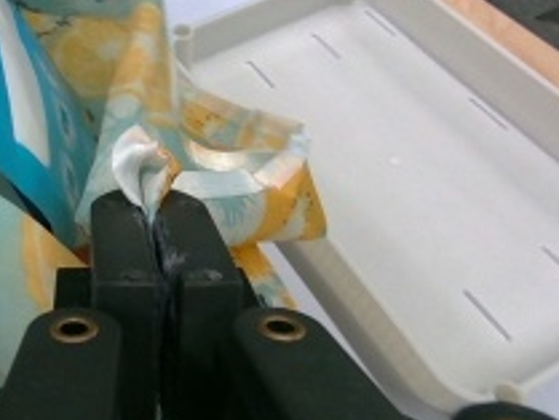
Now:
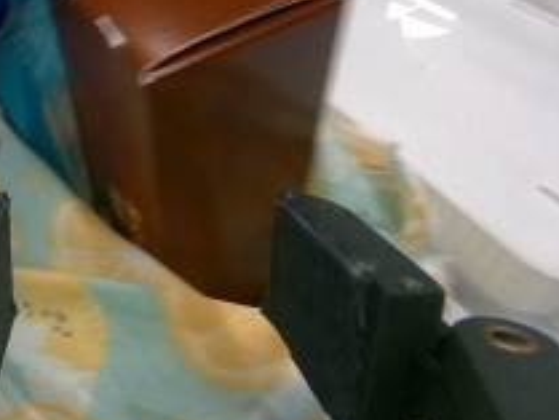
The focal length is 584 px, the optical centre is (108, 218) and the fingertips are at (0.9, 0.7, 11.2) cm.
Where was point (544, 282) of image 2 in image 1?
[449, 394]
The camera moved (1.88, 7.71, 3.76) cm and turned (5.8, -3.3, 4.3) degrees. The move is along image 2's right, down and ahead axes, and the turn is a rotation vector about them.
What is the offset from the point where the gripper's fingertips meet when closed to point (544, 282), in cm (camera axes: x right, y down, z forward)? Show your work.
Same point in image 1: (449, 394)
Lens distortion: small
Corrected for the turn = (449, 394) rotated by (-5.8, 3.3, -4.3) degrees = (525, 439)
Shift in y = 439 - 282 = 157 px
Pixels from centre = 439 - 218 = 221 px
Depth = (focal length · move down - pixels from centre · move ahead) / shift = (584 · 7.71 - 221 · 3.76) / 157 = (4502.64 - 830.96) / 157 = 3671.68 / 157 = 23.4 cm
Right of the camera ≈ 17.7 cm
Down from the camera ≈ 2.6 cm
From the fingertips = (right, down, depth) - fingertips = (17.7, 2.6, 23.4) - (0.9, 0.7, 11.2) = (16.8, 1.9, 12.2) cm
Between the fingers? no
